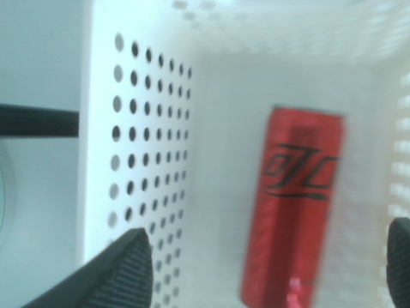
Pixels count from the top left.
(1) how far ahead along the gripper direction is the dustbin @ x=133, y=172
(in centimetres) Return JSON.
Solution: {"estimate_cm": 9.0}
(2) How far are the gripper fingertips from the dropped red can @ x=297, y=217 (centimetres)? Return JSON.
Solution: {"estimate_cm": 10.4}
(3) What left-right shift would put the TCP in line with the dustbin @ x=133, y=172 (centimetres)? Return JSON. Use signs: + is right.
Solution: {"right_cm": -7.2}
